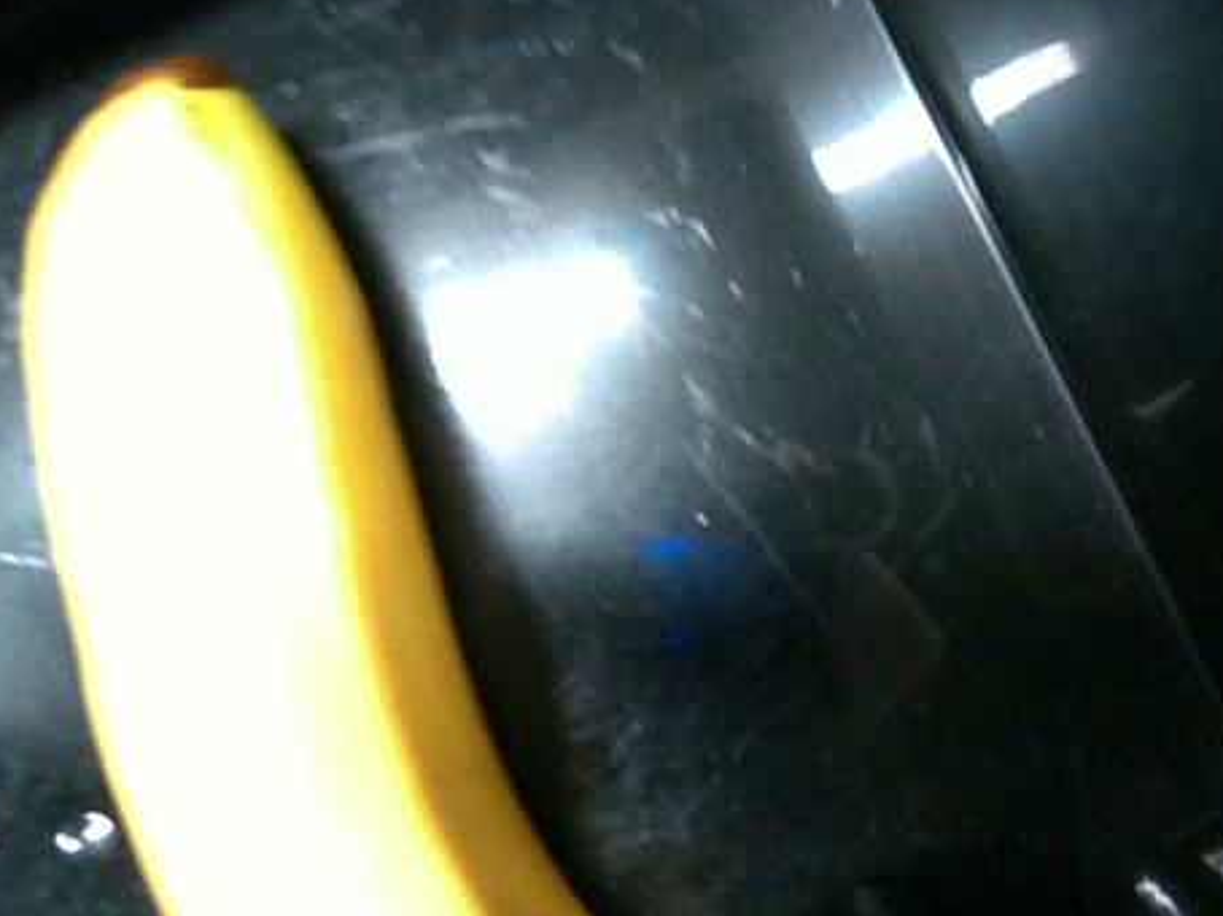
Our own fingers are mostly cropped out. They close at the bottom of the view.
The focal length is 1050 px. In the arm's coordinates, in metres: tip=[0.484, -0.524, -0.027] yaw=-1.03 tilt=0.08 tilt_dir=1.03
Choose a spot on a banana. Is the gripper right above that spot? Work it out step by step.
Banana: pixel (259, 653)
Where the gripper would land: (602, 894)
Gap right in the image ≈ -0.035 m
Gap up in the image ≈ 0.046 m
Image right, in the arm's axes = (cos(yaw), sin(yaw)) = (cos(-1.03), sin(-1.03)) = (0.515, -0.857)
Image up, in the arm's axes = (-sin(yaw), cos(yaw)) = (0.857, 0.515)
Move = gap right × image right + gap up × image up = -0.035 × (0.515, -0.857) + 0.046 × (0.857, 0.515) = (0.021, 0.054) m
Goal = tip + move = (0.484, -0.524) + (0.021, 0.054) = (0.505, -0.470) m
Length of the move = √(0.021² + 0.054²) = 0.058 m
Lined up (within 0.02 m)? 0.058 ≥ 0.02, so no
